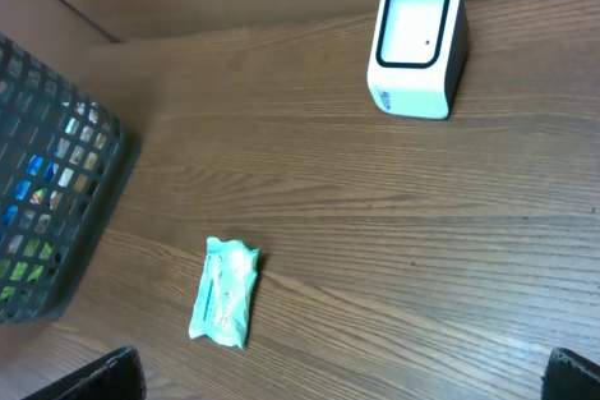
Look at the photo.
Looking down the gripper's axis, the fingertips are behind the green packet at (230, 269) by 13.6 inches.
The left-right offset of the green packet at (230, 269) with respect to the end effector is 5.2 inches left.
